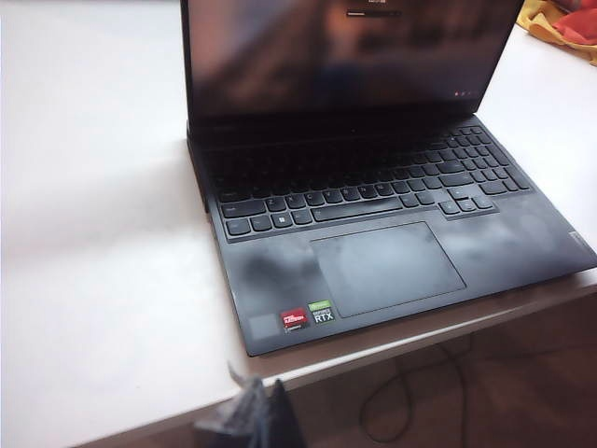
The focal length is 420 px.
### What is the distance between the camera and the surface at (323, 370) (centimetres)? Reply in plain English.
31.9 cm or so.

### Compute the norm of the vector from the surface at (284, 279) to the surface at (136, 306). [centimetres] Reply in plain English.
Best guess: 11.4 cm.

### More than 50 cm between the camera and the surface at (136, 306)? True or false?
False

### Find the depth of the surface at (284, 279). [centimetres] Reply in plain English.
33.9 cm or so.

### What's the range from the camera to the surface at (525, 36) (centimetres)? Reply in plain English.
That's 78.3 cm.

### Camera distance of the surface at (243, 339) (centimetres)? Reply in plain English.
The depth is 30.4 cm.

